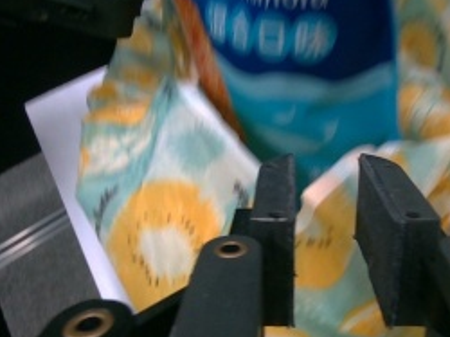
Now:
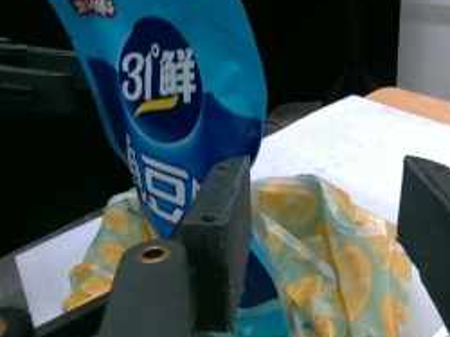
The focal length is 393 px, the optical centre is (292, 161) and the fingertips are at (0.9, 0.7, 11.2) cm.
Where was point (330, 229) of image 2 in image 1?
out of view
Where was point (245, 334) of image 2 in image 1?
[325, 135]
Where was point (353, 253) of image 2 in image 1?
out of view
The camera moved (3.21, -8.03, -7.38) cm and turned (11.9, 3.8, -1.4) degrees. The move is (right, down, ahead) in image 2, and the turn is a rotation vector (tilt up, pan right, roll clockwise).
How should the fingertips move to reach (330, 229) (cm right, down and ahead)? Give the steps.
Match in image 1: out of view, so can't triangulate
Depth ≈ 26.9 cm
Right of the camera = (x − centre x) × depth ÷ focal length = (330 − 292) × 26.9 ÷ 393 = 2.6 cm
Down from the camera = (y − centre y) × depth ÷ focal length = (229 − 161) × 26.9 ÷ 393 = 4.7 cm
Offset = (right, down, depth) − fingertips = (2.6, 4.7, 26.9) − (0.9, 0.7, 11.2) = (1.7, 4.0, 15.7) cm
Between the fingers? no
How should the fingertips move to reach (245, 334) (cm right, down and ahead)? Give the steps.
Match in image 1: (325, 135)
Lens distortion: small
With the camera's turn undone = (325, 135) rotated by (-11.9, -3.8, 1.4) degrees = (299, 218)
Disparity in y = 218 − 334 = -116 px
Pixels from centre = 218 − 161 = 57 px
Depth = (focal length × move down − pixels from centre × move ahead) ÷ disparity = (393 × (-8.03) − 57 × (-7.38)) ÷ (-116) = (-3155.79 − (-420.66)) ÷ (-116) = -2735.13 ÷ (-116) = 23.6 cm
Right of the camera = (x − centre x) × depth ÷ focal length = (245 − 292) × 23.6 ÷ 393 = -2.8 cm
Down from the camera = (y − centre y) × depth ÷ focal length = (334 − 161) × 23.6 ÷ 393 = 10.4 cm
Offset = (right, down, depth) − fingertips = (-2.8, 10.4, 23.6) − (0.9, 0.7, 11.2) = (-3.7, 9.7, 12.4) cm
Between the fingers? no
